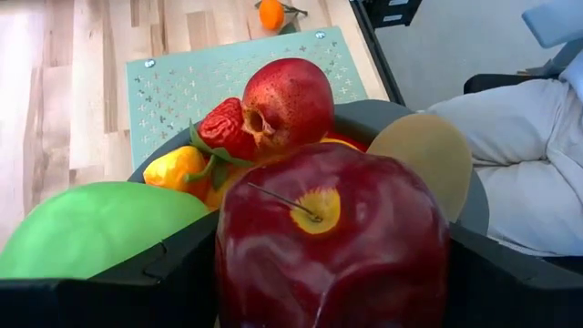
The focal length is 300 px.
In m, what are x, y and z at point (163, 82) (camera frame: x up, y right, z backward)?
(0.078, -0.121, -0.273)

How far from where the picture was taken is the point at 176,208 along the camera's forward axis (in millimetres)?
108

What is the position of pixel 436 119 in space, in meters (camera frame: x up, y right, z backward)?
(0.023, 0.069, -0.141)

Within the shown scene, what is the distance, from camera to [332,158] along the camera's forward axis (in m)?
0.080

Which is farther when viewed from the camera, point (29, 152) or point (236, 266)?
point (29, 152)

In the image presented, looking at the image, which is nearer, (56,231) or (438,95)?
(56,231)

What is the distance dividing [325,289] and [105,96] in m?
0.471

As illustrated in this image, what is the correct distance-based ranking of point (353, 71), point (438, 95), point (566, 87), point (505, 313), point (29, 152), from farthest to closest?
1. point (438, 95)
2. point (566, 87)
3. point (29, 152)
4. point (353, 71)
5. point (505, 313)

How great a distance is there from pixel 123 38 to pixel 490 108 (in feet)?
2.425

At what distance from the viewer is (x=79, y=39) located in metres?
0.453

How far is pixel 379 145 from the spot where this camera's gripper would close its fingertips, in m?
0.055

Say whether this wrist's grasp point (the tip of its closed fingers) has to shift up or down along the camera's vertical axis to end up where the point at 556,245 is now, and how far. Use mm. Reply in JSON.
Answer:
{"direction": "down", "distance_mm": 127}

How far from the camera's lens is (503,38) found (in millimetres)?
1506

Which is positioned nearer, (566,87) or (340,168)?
(340,168)

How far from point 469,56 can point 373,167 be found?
171.2 cm

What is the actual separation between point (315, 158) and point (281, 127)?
0.054m

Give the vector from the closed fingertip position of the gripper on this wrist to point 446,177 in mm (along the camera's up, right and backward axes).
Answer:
(15, 56, -17)

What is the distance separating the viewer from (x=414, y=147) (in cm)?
13.4

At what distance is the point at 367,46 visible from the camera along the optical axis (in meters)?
0.471

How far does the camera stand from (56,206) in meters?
0.097

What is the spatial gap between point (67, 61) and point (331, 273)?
0.542 m

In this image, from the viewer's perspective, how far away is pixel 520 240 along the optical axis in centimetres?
56.0

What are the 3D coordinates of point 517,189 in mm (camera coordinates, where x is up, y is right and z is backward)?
(-46, 441, -575)

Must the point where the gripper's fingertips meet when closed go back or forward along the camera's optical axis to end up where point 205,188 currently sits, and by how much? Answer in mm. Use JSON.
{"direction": "forward", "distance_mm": 36}

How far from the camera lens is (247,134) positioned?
0.464ft

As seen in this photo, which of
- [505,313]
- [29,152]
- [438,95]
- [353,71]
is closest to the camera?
[505,313]
